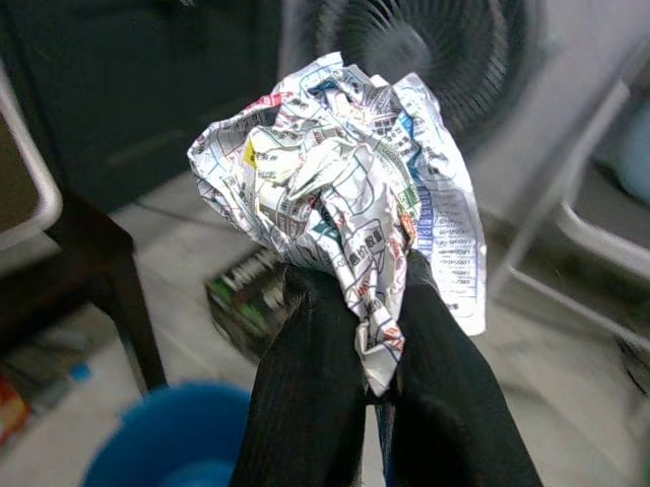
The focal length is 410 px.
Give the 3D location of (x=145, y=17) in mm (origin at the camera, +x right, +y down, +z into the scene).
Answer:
(-401, -506, 923)

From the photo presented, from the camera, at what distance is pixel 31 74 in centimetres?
80.3

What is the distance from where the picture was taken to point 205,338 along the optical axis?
35.39 inches

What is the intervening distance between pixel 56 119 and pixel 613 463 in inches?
53.52

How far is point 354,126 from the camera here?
0.10 metres

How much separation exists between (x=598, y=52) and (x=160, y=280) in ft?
3.76

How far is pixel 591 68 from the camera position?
951 mm

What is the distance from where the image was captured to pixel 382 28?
41.2 centimetres

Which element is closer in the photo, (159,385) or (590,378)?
(159,385)

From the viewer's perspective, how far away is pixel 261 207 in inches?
3.37

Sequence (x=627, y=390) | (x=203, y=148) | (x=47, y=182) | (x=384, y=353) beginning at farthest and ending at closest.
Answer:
(x=627, y=390) → (x=47, y=182) → (x=203, y=148) → (x=384, y=353)

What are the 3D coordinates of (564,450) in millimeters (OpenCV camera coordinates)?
(491, 427, 835)

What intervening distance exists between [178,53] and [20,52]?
1.162ft

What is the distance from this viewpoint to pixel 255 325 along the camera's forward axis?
2.574ft

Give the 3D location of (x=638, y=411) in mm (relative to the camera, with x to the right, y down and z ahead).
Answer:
(703, 379, 915)

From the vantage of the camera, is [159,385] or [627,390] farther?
[627,390]

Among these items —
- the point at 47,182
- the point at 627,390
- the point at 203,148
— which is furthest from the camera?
the point at 627,390

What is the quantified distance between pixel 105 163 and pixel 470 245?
1.08 meters

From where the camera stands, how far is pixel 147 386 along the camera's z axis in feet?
2.48

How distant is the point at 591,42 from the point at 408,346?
45.33 inches

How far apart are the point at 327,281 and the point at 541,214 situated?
38.68 inches

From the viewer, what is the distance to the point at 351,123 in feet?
0.33

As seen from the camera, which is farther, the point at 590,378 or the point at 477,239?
the point at 590,378
